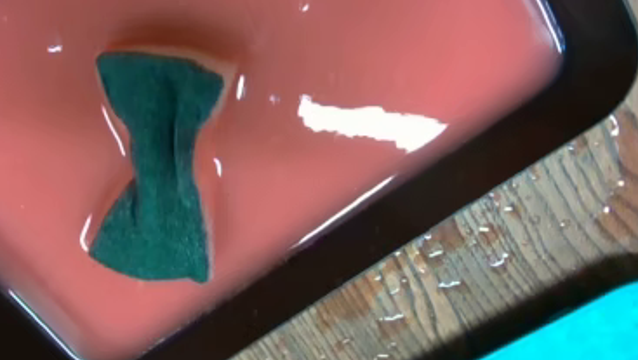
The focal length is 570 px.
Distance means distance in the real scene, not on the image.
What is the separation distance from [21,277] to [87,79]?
0.308 feet

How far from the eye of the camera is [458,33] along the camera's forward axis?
234 millimetres

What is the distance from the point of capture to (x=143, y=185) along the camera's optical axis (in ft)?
0.687

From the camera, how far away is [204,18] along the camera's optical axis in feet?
0.708

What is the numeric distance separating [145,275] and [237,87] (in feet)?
0.277

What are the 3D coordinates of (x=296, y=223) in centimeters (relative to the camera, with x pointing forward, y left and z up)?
(24.7, 1.0, -1.9)

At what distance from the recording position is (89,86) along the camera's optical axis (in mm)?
215

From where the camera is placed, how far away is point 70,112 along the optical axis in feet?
0.709

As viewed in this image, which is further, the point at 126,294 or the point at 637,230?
the point at 637,230

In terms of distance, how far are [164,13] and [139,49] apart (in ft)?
0.056

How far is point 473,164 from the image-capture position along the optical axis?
23.7 cm

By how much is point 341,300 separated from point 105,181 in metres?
0.122

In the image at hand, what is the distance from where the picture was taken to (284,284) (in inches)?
9.41

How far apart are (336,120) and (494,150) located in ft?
0.210

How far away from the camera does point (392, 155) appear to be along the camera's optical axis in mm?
245

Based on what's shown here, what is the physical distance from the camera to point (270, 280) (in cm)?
24.6

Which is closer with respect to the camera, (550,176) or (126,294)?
(126,294)

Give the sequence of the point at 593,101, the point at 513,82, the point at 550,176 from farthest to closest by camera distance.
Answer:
the point at 550,176
the point at 513,82
the point at 593,101

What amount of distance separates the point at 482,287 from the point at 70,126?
7.96 inches

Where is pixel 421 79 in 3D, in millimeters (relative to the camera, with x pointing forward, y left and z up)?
(237, -41, 41)

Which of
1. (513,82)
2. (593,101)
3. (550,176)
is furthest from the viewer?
(550,176)

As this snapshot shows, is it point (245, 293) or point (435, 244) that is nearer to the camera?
point (245, 293)

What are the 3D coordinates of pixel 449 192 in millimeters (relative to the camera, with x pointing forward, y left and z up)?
(231, -51, -5)
